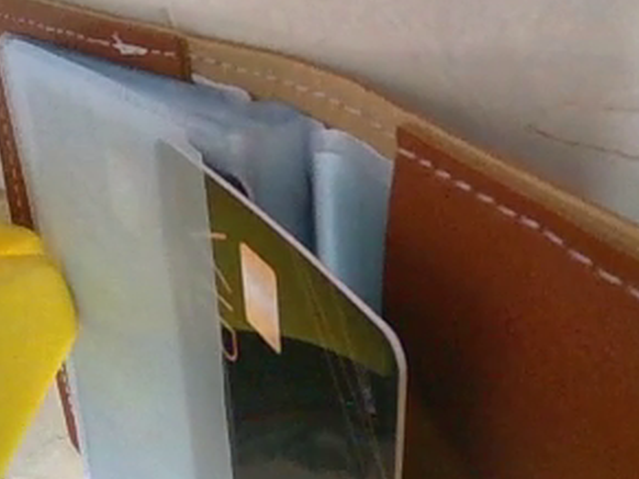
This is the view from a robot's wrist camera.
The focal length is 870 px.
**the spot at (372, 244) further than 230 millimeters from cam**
No

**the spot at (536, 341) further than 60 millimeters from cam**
Yes

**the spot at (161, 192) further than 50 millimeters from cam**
Yes

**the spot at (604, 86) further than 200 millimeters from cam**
No

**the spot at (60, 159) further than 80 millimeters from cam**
Yes

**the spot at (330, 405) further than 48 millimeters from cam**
Yes

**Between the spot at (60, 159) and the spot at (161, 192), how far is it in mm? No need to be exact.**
30

